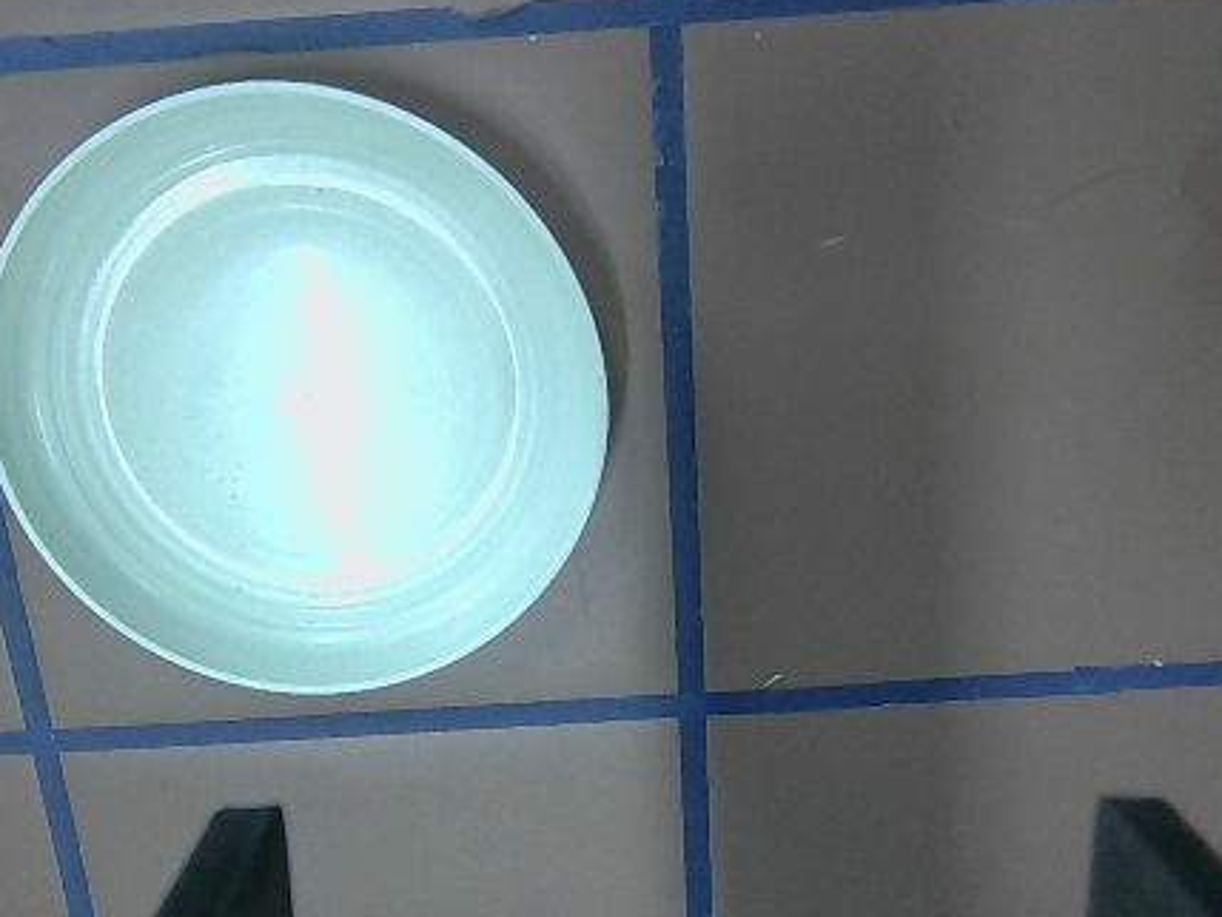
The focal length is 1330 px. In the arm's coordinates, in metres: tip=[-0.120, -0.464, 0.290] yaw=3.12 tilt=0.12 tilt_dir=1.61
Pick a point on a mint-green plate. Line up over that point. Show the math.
Mint-green plate: at (294, 383)
Where the gripper would land: (640, 334)
Gap right in the image ≈ -0.113 m
Gap up in the image ≈ -0.012 m
Image right, in the arm's axes = (cos(yaw), sin(yaw)) = (cos(3.12), sin(3.12)) = (-1.000, 0.022)
Image up, in the arm's axes = (-sin(yaw), cos(yaw)) = (-0.022, -1.000)
Move = gap right × image right + gap up × image up = -0.113 × (-1.000, 0.022) + (-0.012) × (-0.022, -1.000) = (0.113, 0.010) m
Target = tip + move = (-0.120, -0.464) + (0.113, 0.010) = (-0.007, -0.454) m
Distance to move = √(0.113² + 0.010²) = 0.113 m
Lined up before moving (within 0.02 m)? 0.113 ≥ 0.02, so no
